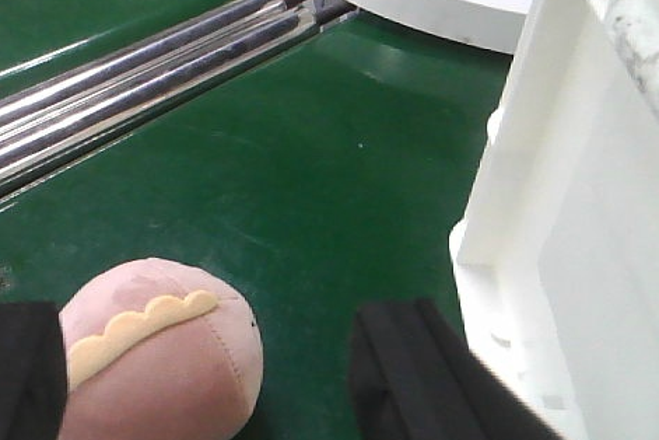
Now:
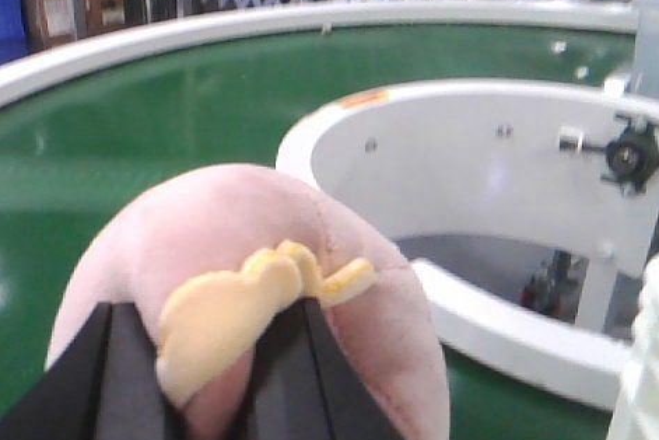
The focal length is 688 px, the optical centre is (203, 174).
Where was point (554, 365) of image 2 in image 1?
[480, 19]
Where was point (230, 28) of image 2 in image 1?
out of view
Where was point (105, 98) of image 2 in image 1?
out of view
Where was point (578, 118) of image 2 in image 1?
out of view
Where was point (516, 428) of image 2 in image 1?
[436, 84]
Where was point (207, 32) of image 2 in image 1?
out of view
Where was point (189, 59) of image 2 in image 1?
out of view
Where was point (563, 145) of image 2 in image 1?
out of view
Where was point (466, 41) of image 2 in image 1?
out of view
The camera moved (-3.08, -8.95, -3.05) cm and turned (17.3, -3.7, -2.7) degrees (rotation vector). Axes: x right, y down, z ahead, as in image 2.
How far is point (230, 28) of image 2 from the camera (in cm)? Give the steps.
Match in image 1: out of view, so can't triangulate
Depth ~ 141.6 cm
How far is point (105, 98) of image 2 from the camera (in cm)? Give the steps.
Match in image 1: out of view, so can't triangulate
Depth ~ 112.4 cm
